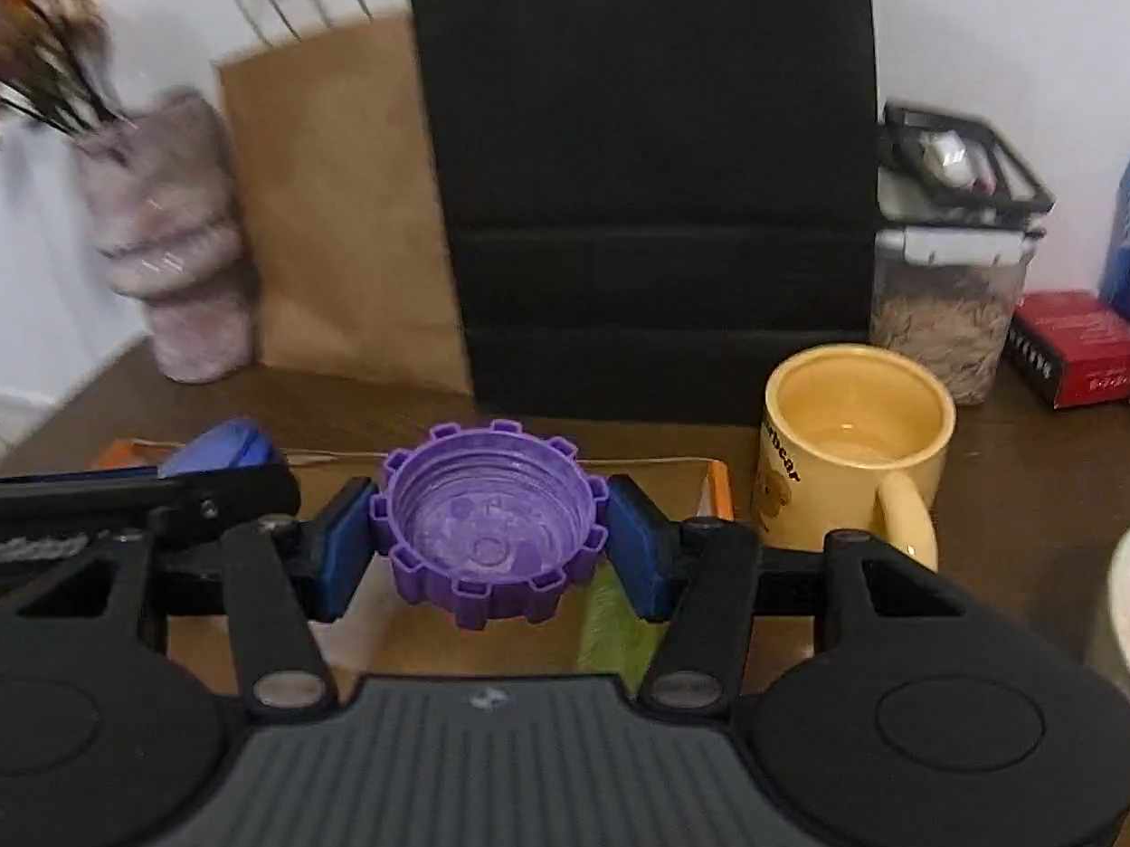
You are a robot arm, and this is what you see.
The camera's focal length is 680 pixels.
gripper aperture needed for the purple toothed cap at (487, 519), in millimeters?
about 45 mm
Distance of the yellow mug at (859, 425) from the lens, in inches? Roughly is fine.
about 12 in
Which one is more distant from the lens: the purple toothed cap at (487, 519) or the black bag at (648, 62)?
the black bag
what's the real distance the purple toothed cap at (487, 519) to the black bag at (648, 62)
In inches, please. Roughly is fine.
about 10 in
